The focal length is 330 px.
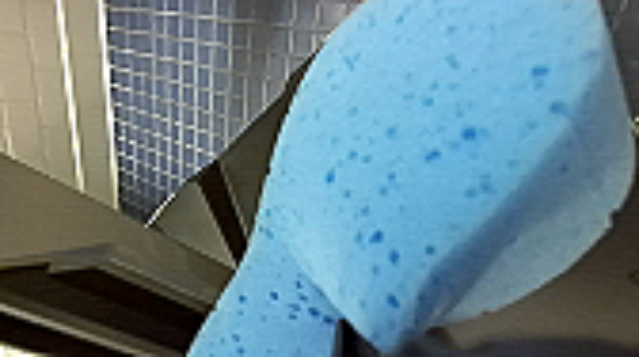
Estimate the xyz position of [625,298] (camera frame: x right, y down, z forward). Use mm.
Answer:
(217, 81, 227)

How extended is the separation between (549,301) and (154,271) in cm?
29.3

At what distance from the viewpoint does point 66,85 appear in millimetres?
920

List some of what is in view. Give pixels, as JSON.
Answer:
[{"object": "blue sponge", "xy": [427, 161]}]

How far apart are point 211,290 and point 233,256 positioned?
0.705 feet

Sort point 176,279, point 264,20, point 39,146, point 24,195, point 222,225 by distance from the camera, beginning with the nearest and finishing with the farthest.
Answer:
point 24,195
point 176,279
point 222,225
point 264,20
point 39,146

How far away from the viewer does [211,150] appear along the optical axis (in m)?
0.83

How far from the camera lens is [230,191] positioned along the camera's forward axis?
1.647 ft

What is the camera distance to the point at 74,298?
0.643 ft

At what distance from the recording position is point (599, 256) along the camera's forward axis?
228mm

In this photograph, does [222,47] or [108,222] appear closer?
[108,222]

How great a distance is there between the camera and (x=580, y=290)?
0.24 metres

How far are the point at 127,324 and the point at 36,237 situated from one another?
0.247 ft

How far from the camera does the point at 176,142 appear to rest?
892mm

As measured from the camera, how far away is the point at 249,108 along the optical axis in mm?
736

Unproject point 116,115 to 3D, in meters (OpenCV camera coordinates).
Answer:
(-0.596, -0.202, 1.014)

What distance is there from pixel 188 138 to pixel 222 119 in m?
0.14

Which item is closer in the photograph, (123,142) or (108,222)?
(108,222)
